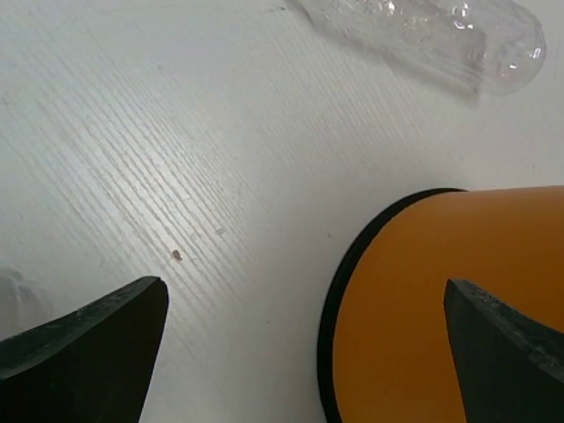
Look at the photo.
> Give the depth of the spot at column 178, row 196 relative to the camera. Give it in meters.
Somewhere near 0.30 m.
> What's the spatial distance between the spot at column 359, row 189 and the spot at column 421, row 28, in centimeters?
My estimate is 11 cm.
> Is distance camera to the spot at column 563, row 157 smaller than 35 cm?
No
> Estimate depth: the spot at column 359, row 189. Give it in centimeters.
About 35 cm.
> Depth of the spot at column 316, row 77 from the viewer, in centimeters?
It's roughly 34 cm from the lens.
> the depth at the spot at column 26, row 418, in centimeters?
Looks like 8 cm.
